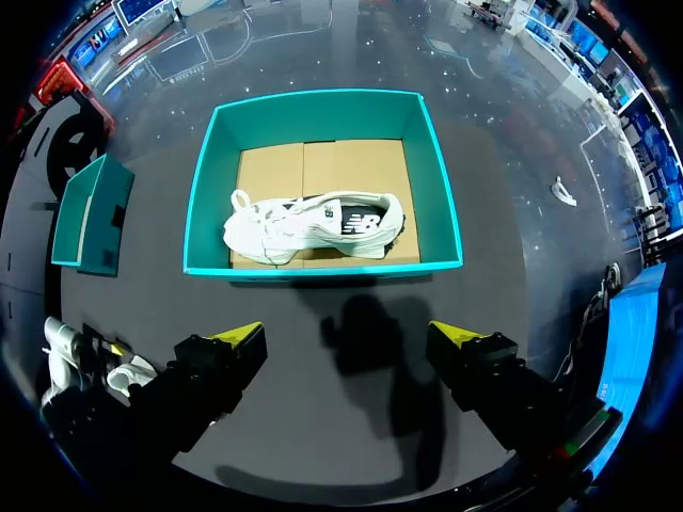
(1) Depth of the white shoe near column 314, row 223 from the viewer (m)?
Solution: 0.291
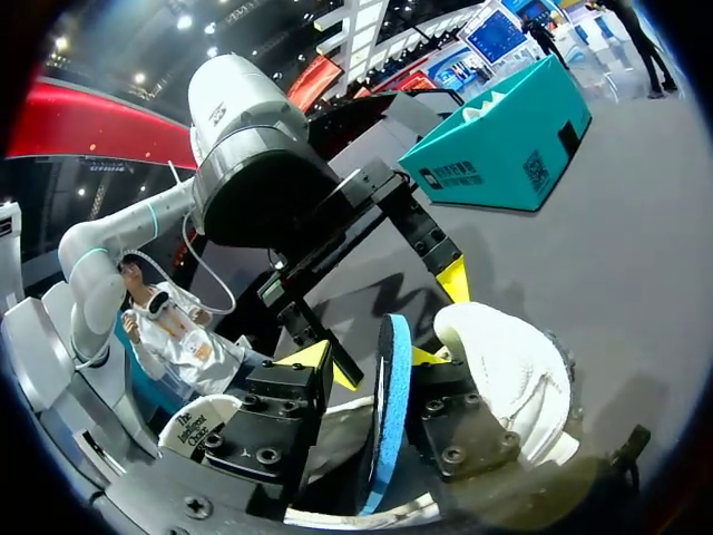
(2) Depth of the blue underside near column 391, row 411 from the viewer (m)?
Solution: 0.059
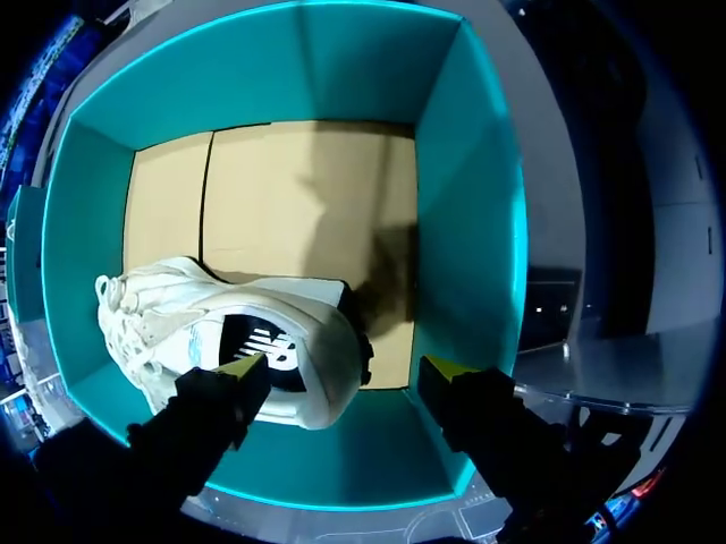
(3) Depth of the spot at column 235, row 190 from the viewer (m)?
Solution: 0.205
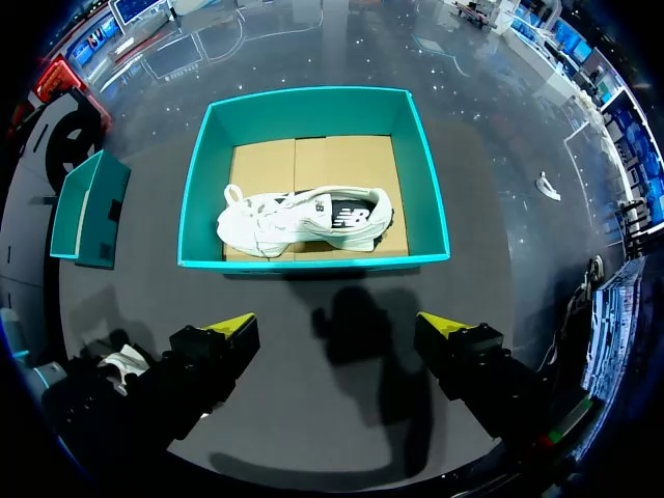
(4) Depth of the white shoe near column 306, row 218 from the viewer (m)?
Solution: 0.290
